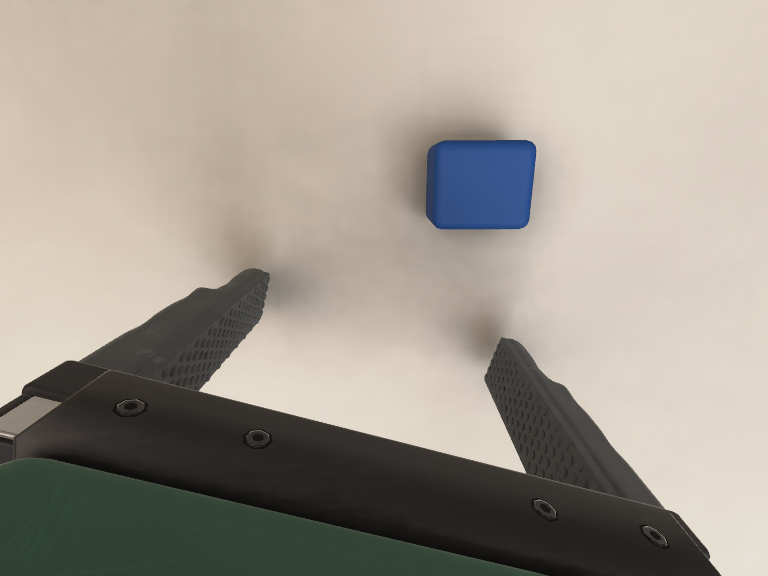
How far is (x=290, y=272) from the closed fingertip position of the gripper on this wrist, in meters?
0.05

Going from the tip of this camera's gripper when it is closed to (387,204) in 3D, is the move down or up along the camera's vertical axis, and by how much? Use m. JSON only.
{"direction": "up", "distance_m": 0.057}

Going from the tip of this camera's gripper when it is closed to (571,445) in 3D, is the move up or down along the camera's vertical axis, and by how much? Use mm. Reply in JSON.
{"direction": "down", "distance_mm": 27}

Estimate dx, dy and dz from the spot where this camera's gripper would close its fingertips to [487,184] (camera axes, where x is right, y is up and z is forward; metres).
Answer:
(0.040, 0.057, -0.039)

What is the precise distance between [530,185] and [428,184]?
0.04 meters

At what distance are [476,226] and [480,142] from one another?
0.03 m

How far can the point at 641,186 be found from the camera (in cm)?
17.7

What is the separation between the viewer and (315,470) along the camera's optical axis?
61mm

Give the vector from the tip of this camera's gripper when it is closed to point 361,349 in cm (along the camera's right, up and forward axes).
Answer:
(-1.0, -1.3, 1.7)

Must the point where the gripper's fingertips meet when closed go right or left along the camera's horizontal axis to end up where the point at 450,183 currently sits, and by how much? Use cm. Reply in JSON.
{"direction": "right", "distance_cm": 2.6}

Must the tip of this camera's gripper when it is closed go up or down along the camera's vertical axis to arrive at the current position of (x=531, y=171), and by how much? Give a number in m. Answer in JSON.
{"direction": "up", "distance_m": 0.062}

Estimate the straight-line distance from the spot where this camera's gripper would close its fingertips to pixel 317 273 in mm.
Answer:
41

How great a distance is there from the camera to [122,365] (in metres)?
0.09

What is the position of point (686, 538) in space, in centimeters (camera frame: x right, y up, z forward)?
(5.5, -4.5, 7.1)

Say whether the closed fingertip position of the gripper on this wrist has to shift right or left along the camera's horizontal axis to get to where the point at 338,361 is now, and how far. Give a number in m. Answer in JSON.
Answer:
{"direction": "left", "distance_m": 0.022}

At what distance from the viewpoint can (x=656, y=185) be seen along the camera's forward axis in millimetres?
177

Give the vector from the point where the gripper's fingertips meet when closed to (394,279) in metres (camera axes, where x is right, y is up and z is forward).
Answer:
(0.006, 0.023, 0.006)

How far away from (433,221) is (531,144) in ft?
0.15

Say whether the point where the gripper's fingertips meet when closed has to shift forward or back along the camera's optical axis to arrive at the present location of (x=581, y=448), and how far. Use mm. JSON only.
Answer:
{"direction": "back", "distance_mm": 74}

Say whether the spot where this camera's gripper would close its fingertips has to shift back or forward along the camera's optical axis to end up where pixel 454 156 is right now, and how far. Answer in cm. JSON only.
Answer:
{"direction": "back", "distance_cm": 4.2}
